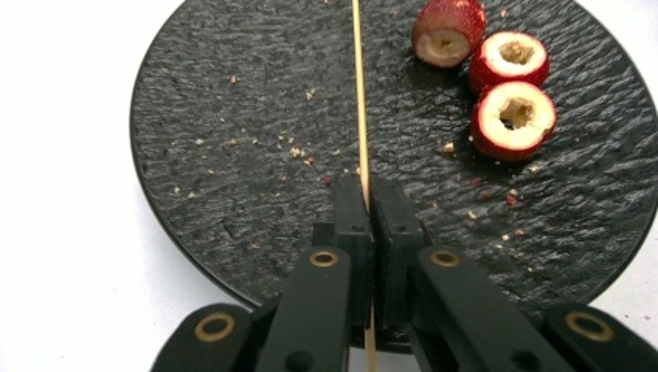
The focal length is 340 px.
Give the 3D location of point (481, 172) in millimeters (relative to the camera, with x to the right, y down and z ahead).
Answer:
(61, -5, 134)

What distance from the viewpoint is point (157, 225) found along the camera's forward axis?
132 millimetres

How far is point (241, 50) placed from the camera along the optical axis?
156 mm

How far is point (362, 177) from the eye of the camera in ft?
0.391

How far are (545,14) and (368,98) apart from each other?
3.96 inches

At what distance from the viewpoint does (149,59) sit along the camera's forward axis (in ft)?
0.459

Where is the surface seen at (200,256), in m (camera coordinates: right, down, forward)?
(-0.039, 0.021, 0.103)

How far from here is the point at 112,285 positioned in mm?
121

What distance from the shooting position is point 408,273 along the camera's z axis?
0.248 feet

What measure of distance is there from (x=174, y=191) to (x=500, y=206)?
4.60 inches

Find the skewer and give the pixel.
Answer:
[360, 98]

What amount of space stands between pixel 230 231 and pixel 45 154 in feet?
0.337

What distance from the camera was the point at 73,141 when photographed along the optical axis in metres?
0.150

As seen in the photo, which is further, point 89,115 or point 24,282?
point 89,115

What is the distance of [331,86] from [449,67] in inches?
2.28

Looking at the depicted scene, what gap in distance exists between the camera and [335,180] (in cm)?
13.0

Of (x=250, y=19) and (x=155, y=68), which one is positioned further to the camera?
(x=250, y=19)

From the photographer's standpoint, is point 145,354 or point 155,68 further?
point 155,68
